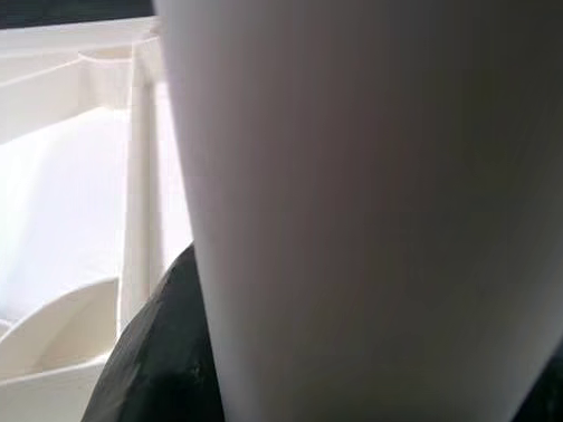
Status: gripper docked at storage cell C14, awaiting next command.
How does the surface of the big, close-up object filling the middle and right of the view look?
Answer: It looks smooth, plain and pale grey.
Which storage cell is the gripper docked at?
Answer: The gripper is docked at storage cell C14.
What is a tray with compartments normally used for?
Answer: Keeping items sorted and separate
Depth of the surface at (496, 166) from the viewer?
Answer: 0.045 m
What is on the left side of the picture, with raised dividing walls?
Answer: It is a white tray-like object with separate compartments.
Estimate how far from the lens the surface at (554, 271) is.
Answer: 0.061 m
